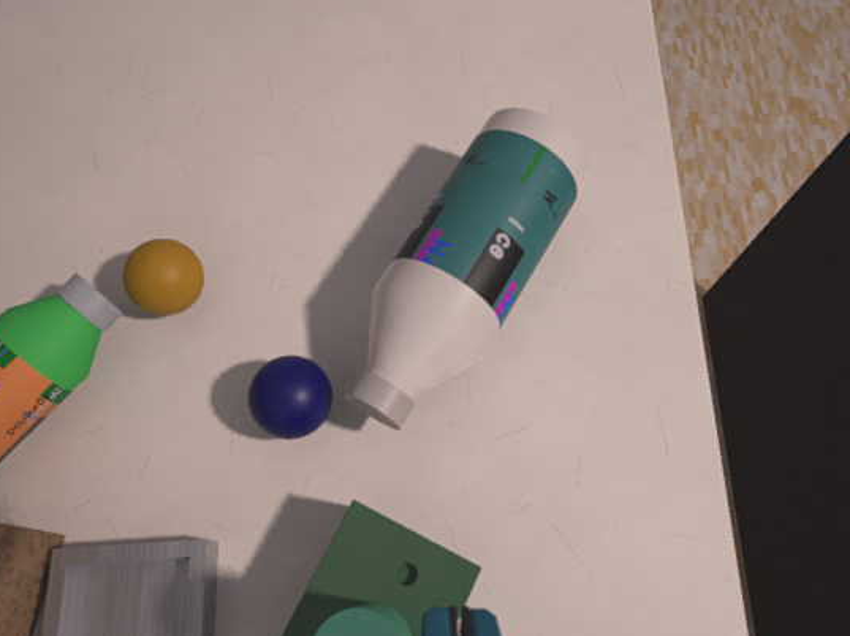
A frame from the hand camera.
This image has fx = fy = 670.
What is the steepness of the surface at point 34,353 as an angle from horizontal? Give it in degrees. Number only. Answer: 33
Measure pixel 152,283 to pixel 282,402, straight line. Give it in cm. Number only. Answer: 9.2
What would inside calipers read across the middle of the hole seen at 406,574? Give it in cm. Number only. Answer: 0.9
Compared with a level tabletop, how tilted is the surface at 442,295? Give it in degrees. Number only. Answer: 10
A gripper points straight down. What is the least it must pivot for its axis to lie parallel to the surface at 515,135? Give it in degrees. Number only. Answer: 77
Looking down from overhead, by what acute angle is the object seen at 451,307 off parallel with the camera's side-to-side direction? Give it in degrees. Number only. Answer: 59
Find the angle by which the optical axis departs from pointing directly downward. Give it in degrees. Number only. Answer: 22
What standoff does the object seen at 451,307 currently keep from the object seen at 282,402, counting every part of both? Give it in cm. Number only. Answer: 0.9
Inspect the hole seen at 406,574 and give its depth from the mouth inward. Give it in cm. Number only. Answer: 0.4
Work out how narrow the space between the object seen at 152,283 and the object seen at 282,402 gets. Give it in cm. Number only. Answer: 5.6
